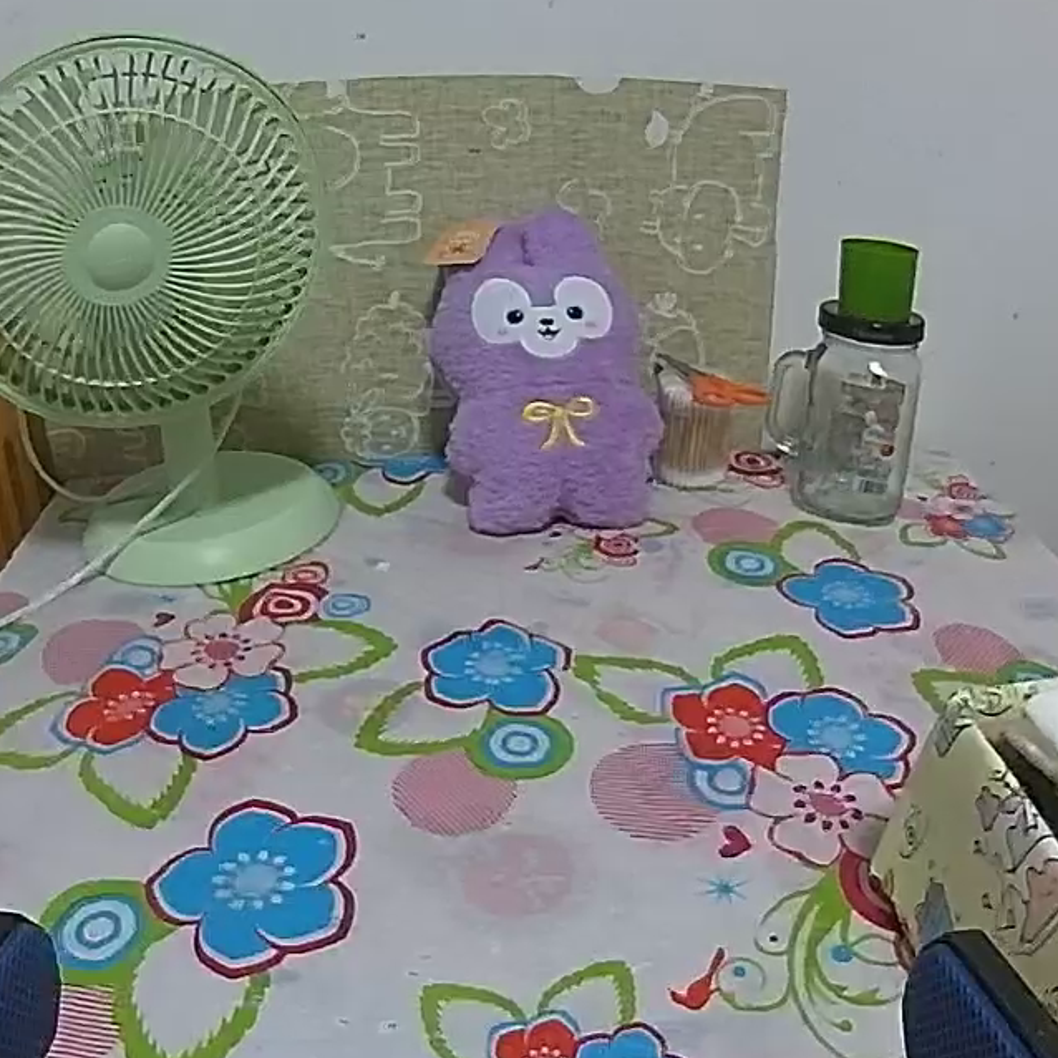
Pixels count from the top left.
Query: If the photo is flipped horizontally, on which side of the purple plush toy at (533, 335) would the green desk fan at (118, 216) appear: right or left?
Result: Right.
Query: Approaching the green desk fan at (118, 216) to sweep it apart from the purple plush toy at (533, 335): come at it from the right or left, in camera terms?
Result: Right.
